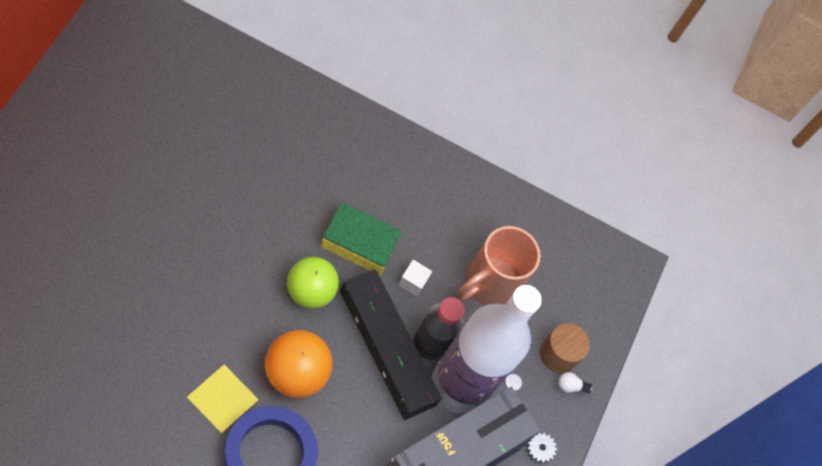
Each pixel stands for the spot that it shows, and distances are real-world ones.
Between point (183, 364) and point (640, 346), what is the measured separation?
1.356 m

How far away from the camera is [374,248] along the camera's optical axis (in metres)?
1.642

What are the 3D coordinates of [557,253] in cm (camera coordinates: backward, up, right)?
(-173.1, -2.8, 19.8)

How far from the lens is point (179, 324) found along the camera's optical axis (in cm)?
158.2

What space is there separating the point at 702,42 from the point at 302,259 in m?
1.737

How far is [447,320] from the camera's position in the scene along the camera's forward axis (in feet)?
5.008

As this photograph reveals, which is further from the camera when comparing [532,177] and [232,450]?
[532,177]

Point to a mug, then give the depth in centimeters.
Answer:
(508, 259), 169.5 centimeters

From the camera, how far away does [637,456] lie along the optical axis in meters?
2.582

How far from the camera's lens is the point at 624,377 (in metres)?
2.648

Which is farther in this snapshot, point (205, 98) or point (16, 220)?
point (205, 98)

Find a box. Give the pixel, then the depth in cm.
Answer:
(390, 345), 159.0 cm

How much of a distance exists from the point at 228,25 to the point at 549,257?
1.786 ft

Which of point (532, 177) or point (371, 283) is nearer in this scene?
point (371, 283)

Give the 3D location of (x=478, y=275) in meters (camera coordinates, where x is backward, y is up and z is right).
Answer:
(-1.597, -0.053, 0.084)

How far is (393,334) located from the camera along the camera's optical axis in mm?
1596

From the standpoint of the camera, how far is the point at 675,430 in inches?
103.24

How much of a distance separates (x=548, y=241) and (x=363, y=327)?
0.977ft

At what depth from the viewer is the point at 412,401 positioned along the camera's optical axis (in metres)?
1.566
